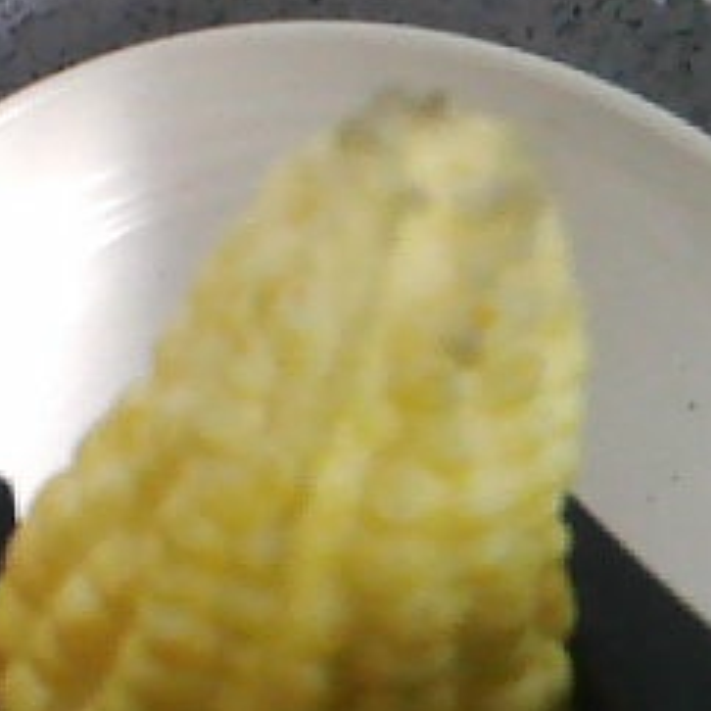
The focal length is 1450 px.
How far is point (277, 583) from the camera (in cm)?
8.3
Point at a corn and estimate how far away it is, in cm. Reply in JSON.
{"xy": [265, 706], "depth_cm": 8.2}
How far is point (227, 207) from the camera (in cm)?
22.0
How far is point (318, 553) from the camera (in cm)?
8.3
